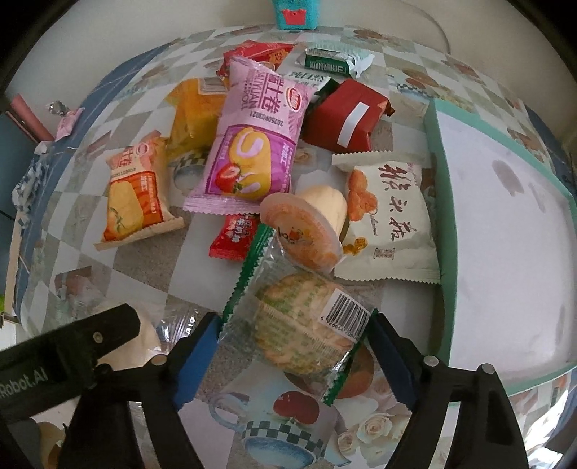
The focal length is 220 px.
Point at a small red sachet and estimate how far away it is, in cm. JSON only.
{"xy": [233, 236], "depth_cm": 12.2}
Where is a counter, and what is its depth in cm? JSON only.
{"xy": [144, 267], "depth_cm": 13.6}
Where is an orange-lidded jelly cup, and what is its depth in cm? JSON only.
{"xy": [301, 235], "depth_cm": 10.3}
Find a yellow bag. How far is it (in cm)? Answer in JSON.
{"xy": [193, 112], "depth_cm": 12.1}
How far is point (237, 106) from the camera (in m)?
0.103
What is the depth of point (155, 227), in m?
0.123
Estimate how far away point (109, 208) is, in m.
0.108
